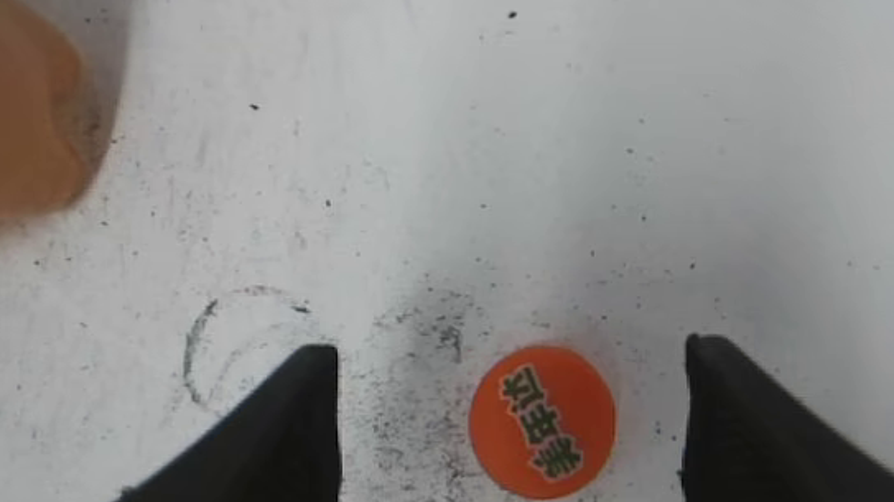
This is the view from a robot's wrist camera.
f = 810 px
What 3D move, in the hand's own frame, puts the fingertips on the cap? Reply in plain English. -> The fingertips will meet the cap after a gripper-frame move of 0.6 cm right, 2.2 cm down and 2.6 cm forward.
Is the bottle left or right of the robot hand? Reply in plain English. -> From the hand's current position, the bottle is to the left.
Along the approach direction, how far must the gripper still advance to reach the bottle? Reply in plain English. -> The remaining forward travel before the fingers are even with the bottle is 5.3 cm.
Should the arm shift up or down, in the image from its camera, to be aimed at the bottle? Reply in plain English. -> Aiming the end effector at the bottle requires, in the camera image, a move up.
